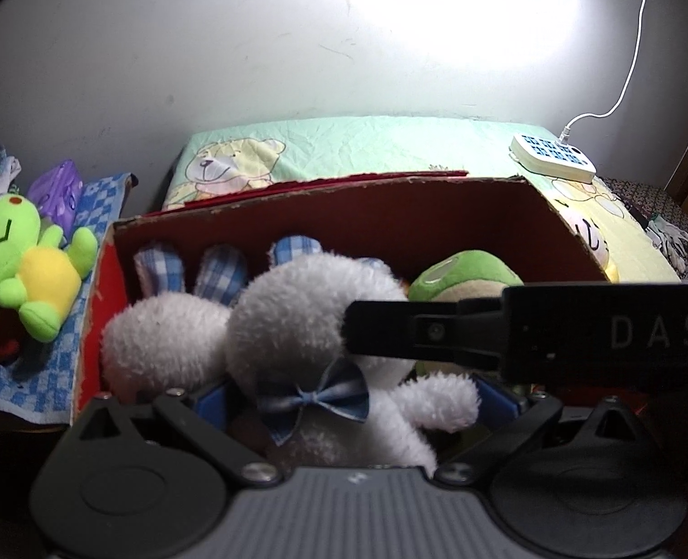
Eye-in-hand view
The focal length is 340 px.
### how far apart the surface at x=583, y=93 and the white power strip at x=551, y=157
Around 35.6 cm

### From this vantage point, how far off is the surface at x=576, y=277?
Around 18.6 cm

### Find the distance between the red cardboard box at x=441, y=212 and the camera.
Around 22.8 cm

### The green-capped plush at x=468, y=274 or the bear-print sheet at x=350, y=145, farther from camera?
The bear-print sheet

